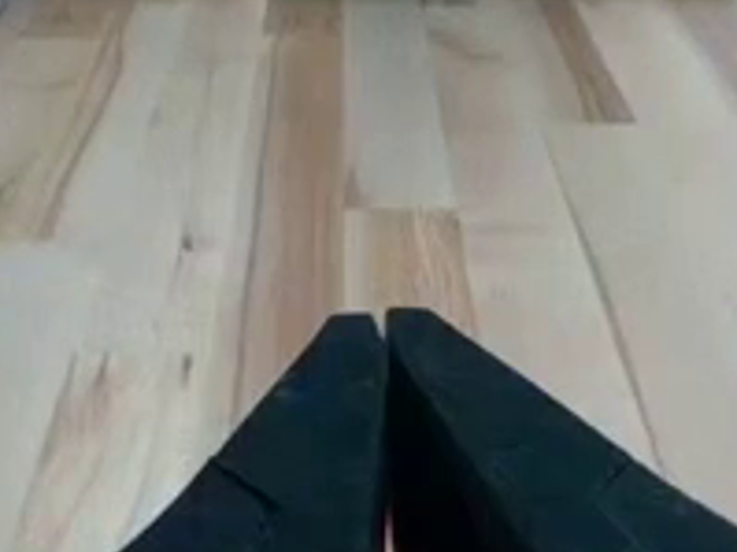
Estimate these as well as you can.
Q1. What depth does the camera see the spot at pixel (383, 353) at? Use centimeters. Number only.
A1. 10

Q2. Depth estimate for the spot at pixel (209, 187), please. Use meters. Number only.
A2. 0.49

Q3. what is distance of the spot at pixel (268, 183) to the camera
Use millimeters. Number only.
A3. 491

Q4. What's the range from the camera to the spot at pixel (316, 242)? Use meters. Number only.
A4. 0.45

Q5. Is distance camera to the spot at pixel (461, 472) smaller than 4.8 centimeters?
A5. No.

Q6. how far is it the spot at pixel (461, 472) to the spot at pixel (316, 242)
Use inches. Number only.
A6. 15

